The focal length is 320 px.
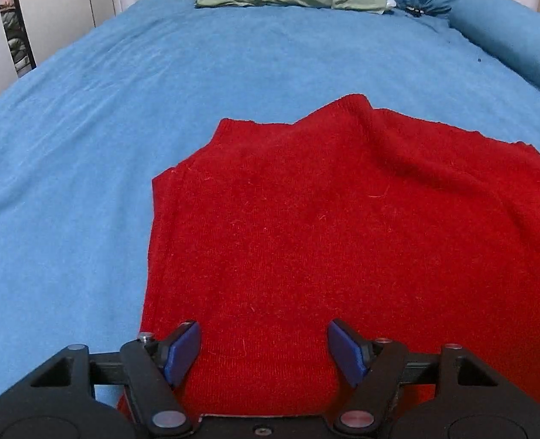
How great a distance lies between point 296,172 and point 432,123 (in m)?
0.178

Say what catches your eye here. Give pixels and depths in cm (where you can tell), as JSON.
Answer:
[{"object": "blue bedsheet", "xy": [53, 172], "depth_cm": 23.0}, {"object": "red knitted garment", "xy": [331, 232], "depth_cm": 18.3}, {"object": "rolled blue duvet", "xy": [531, 48]}]

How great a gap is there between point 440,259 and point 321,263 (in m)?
0.073

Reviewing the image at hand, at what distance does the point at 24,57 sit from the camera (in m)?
0.607

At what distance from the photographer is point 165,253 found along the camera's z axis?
170 mm

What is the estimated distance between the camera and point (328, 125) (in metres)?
0.245

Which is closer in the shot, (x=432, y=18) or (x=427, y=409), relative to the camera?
(x=427, y=409)

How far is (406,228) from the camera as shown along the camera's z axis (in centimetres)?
18.6

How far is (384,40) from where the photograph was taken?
1.829 feet

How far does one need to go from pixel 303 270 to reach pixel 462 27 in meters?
1.082

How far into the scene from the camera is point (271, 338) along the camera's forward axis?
0.138m

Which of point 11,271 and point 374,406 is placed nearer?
point 374,406

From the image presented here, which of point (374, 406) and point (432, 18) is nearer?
point (374, 406)

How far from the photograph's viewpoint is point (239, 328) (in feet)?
0.464

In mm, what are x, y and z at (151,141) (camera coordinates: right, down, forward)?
(-100, -68, 256)

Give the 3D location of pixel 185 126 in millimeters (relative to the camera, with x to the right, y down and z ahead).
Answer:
(-74, -84, 272)

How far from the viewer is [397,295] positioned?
0.155 meters

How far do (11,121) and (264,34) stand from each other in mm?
430
